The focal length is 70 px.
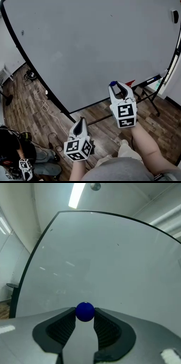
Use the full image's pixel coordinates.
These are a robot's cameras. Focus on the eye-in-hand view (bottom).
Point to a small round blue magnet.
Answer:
(85, 311)

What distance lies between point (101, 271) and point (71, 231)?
261 millimetres

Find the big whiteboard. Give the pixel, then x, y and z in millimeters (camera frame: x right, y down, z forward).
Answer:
(122, 266), at (129, -29, 280)

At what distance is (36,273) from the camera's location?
0.270m

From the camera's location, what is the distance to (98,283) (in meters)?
0.261

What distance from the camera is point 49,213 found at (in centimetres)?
179.0

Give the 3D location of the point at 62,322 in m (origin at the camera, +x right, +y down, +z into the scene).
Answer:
(-0.031, 0.056, 0.068)

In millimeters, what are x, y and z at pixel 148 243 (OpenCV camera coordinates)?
(314, -159, 316)

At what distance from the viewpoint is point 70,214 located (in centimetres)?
37.9

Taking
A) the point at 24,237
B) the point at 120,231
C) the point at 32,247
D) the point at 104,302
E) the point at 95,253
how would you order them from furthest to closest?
1. the point at 32,247
2. the point at 24,237
3. the point at 120,231
4. the point at 95,253
5. the point at 104,302

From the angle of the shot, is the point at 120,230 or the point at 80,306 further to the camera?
the point at 120,230

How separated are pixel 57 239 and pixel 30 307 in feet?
1.130

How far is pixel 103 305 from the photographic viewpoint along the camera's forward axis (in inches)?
9.43

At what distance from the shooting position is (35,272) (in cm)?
27.1

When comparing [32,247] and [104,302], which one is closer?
[104,302]

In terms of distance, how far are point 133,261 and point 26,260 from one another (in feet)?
13.086

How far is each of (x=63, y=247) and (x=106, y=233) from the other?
0.219 m

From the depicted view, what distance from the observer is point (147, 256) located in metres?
0.296

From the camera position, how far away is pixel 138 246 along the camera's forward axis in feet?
1.015
